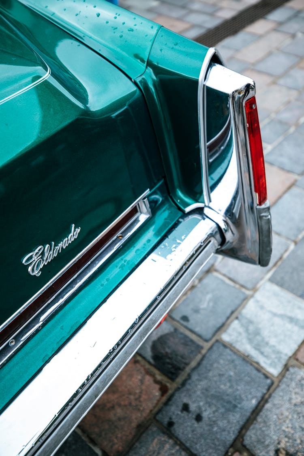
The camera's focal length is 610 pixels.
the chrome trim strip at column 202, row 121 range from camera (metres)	1.27
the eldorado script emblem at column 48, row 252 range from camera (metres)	1.13
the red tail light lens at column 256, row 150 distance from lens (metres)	1.31
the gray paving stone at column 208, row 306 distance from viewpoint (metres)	1.72
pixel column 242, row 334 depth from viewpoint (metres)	1.65
